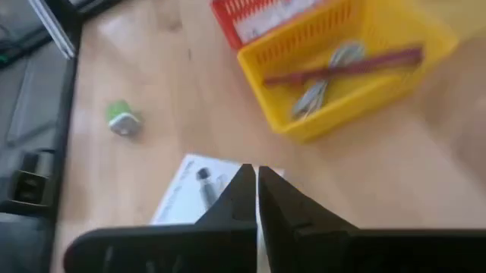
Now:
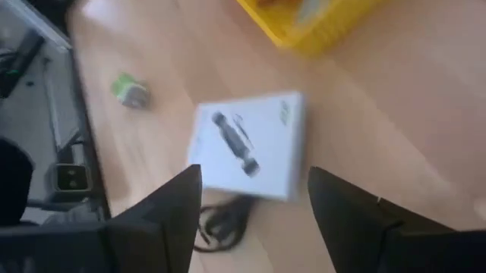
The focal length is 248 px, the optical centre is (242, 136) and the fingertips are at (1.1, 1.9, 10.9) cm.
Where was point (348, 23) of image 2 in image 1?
[333, 125]
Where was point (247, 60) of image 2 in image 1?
[242, 125]
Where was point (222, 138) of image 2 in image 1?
[202, 193]
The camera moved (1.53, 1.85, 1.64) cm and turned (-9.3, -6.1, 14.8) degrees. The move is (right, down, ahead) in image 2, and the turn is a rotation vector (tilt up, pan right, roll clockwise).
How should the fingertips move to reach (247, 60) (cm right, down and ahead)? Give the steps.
In image 1: (242, 125)
Lens distortion: small
Without the rotation = (242, 125) rotated by (9.3, 6.1, -14.8) degrees = (260, 81)
Parallax in y = 81 - 60 = 21 px
Pixels from centre = 81 - 136 = -55 px
Depth = (focal length * move down - pixels from centre * move ahead) / parallax = (248 * 1.85 - (-55) * 1.64) / 21 = (458.8 - (-90.2)) / 21 = 549 / 21 = 26.1 cm
Right of the camera = (x - centre x) * depth / focal length = (247 - 242) * 26.1 / 248 = 0.5 cm
Down from the camera = (y - centre y) * depth / focal length = (60 - 136) * 26.1 / 248 = -8.0 cm
Offset = (right, down, depth) - fingertips = (0.5, -8.0, 26.1) - (1.1, 1.9, 10.9) = (-0.6, -9.9, 15.2) cm
Would closing now pinch that exact spot? no
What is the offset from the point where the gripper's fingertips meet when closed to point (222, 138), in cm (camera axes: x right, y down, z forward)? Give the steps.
In image 1: (202, 193)
Lens distortion: small
Without the rotation = (202, 193) rotated by (9.3, 6.1, -14.8) degrees = (239, 157)
Parallax in y = 157 - 138 = 19 px
Pixels from centre = 157 - 136 = 21 px
Depth = (focal length * move down - pixels from centre * move ahead) / parallax = (248 * 1.85 - 21 * 1.64) / 19 = (458.8 - 34.44) / 19 = 424.36 / 19 = 22.3 cm
Right of the camera = (x - centre x) * depth / focal length = (222 - 242) * 22.3 / 248 = -1.8 cm
Down from the camera = (y - centre y) * depth / focal length = (138 - 136) * 22.3 / 248 = 0.2 cm
Offset = (right, down, depth) - fingertips = (-1.8, 0.2, 22.3) - (1.1, 1.9, 10.9) = (-2.9, -1.7, 11.4) cm
Would closing now pinch that exact spot? no
